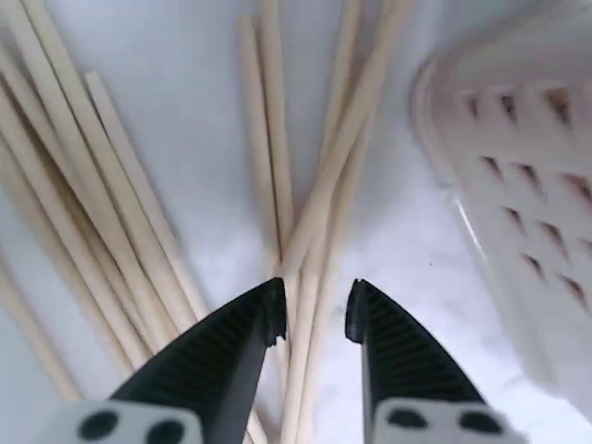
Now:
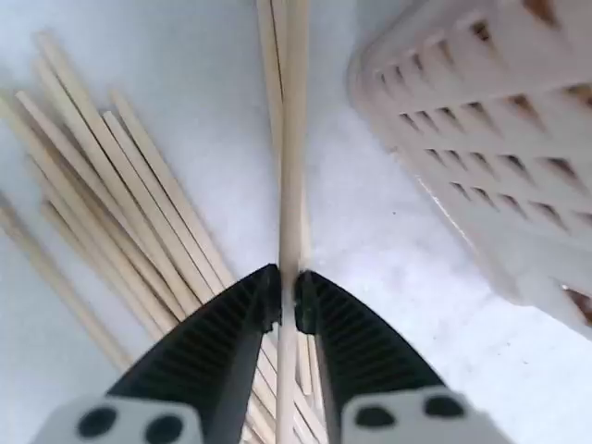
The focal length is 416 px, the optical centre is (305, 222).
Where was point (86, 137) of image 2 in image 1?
[59, 107]
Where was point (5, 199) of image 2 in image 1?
out of view
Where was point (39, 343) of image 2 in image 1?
out of view
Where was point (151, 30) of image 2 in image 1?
out of view
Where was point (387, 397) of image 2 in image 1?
on the gripper
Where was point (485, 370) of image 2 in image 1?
hidden
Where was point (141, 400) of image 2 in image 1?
on the gripper
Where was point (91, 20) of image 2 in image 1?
out of view
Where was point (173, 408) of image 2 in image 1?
on the gripper
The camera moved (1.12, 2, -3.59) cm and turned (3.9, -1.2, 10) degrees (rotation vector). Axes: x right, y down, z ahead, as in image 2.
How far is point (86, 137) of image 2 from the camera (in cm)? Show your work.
Same point in image 1: (59, 107)
Lens distortion: small
Without the rotation = (59, 107) rotated by (-3.9, 1.2, -10) degrees = (60, 180)
Parallax in y = 180 - 137 = 43 px
Pixels from centre = 180 - 222 = -42 px
Depth = (focal length * move down - pixels from centre * move ahead) / parallax = (416 * 2 - (-42) * (-3.59)) / 43 = (832 - 150.78) / 43 = 681.22 / 43 = 15.8 cm
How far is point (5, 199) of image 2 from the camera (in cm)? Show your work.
Same point in image 1: out of view, so can't triangulate
Estimated depth: about 16.0 cm
